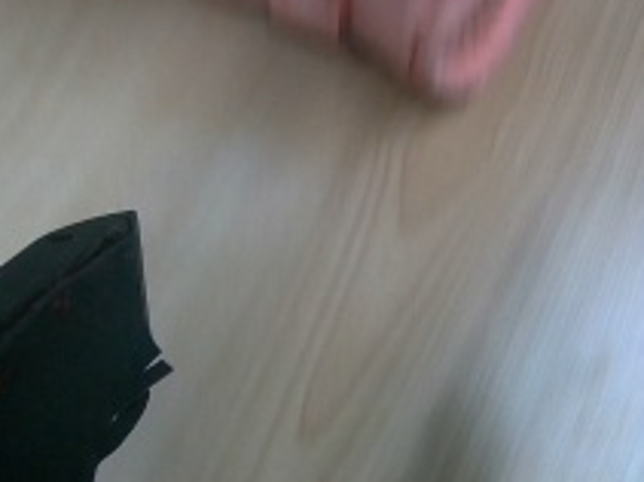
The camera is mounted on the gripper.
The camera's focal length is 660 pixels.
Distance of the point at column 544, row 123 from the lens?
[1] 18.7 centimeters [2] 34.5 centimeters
1
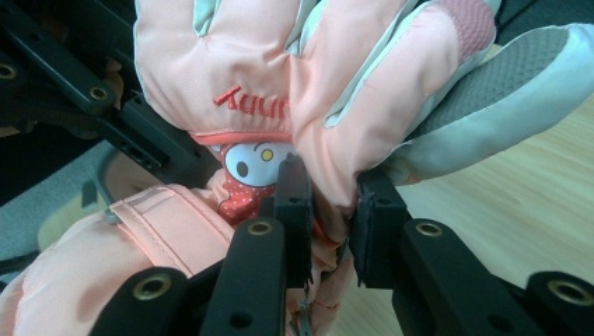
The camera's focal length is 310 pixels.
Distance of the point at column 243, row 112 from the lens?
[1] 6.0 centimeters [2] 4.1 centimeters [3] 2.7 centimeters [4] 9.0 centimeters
4
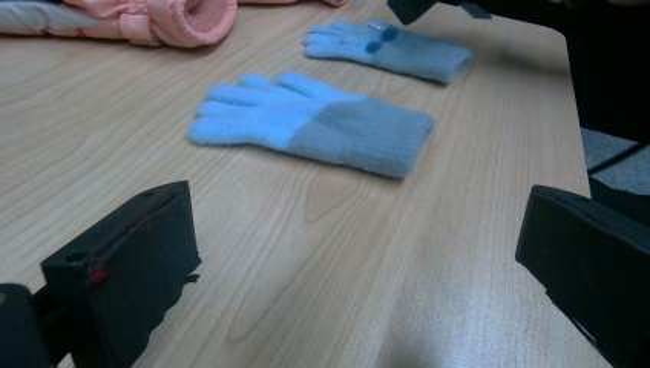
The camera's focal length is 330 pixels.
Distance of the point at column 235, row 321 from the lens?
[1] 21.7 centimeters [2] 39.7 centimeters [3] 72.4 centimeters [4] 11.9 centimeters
4
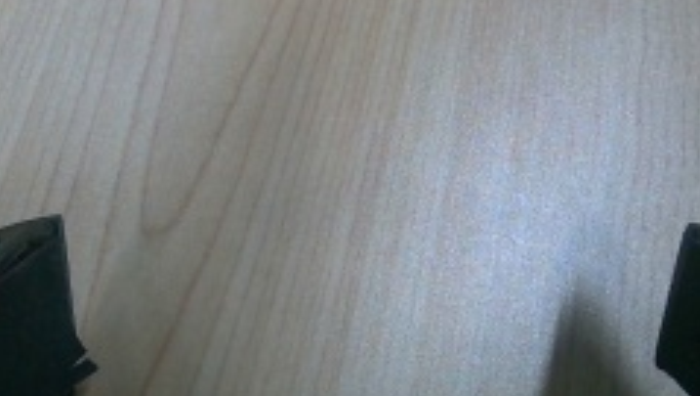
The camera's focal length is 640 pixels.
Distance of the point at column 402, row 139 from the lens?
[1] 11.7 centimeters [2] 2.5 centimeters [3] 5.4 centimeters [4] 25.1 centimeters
1
